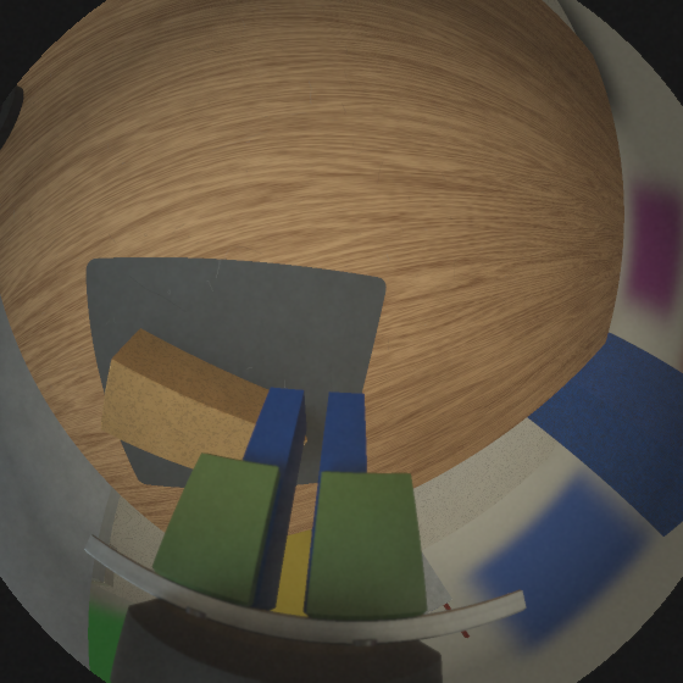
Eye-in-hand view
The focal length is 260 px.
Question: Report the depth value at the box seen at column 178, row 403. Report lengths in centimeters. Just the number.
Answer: 14.3

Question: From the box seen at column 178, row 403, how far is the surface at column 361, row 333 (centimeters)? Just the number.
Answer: 16.3

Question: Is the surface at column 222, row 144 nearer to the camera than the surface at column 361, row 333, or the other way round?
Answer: surface at column 222, row 144

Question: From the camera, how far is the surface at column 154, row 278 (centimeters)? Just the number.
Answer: 15.7

